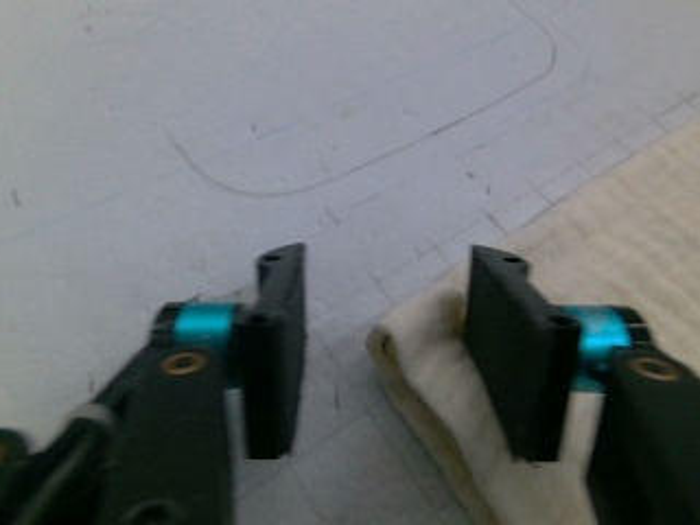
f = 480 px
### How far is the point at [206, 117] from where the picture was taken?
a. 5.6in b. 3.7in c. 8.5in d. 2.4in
a

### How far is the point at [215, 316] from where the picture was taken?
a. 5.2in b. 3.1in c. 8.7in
b

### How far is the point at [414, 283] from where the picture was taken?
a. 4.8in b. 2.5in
a

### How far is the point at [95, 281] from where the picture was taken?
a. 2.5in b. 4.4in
b

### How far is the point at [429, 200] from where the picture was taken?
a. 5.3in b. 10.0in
a

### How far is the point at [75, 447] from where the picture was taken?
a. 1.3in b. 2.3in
b

